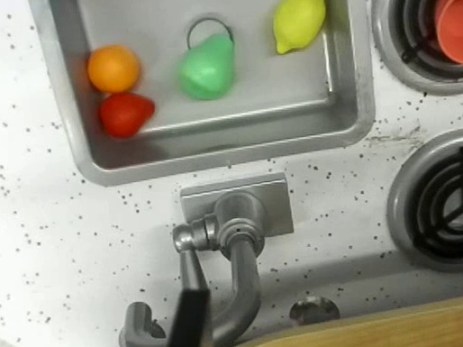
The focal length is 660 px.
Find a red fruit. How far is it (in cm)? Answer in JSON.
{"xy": [125, 114], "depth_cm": 54.8}
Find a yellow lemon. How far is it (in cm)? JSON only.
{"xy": [299, 19], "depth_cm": 53.3}
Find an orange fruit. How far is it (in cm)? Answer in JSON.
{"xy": [113, 68], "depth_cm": 53.9}
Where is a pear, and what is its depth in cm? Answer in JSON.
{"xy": [208, 70], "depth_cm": 53.5}
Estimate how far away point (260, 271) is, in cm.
57.9
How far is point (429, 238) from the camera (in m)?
0.571
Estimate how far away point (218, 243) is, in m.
0.497
